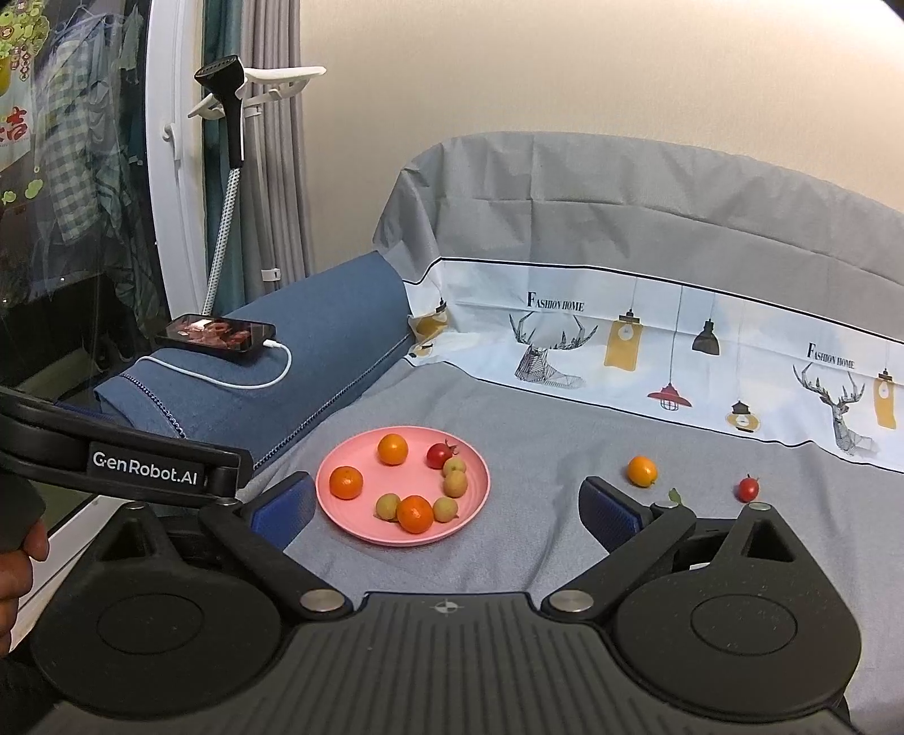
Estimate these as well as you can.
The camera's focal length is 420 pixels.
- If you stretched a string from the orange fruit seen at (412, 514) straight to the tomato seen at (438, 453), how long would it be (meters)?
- about 0.115 meters
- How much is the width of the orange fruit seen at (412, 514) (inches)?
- about 1.6 inches
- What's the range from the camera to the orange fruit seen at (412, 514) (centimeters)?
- about 42.2 centimeters
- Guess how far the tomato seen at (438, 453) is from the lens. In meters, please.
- about 0.523 meters
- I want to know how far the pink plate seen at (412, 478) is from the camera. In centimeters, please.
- about 50.8 centimeters
